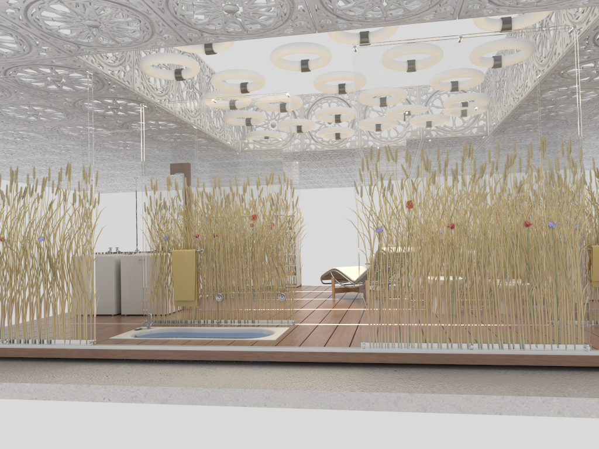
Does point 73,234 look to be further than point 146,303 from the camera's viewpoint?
No

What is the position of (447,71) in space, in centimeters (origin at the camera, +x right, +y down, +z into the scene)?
(123, -128, 433)

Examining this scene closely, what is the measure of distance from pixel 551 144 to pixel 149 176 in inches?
168

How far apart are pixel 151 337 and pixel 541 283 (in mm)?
3798

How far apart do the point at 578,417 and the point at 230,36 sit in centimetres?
408

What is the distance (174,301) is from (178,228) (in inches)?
33.2

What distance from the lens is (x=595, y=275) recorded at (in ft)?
16.8

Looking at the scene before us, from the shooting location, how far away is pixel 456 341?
13.9 ft

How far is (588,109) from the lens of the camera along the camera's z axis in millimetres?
5286

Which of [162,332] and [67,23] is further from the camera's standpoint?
[162,332]

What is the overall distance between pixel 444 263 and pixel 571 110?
62.5 inches

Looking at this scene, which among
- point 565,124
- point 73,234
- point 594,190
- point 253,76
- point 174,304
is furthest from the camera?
point 253,76

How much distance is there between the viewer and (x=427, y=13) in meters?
4.32

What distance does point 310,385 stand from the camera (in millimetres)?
3909

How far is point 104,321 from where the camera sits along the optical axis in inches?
250

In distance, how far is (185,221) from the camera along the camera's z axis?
19.7ft

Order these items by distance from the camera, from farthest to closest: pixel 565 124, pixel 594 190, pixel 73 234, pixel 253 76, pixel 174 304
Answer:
pixel 253 76 > pixel 174 304 > pixel 594 190 > pixel 73 234 > pixel 565 124

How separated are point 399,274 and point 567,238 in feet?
4.43

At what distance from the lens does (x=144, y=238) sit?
6103 millimetres

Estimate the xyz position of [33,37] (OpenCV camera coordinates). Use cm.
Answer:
(-237, -167, 462)

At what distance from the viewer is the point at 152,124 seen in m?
6.13

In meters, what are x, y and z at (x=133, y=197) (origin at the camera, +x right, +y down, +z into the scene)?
(-2.40, -0.39, 7.47)

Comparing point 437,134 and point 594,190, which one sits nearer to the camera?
point 437,134
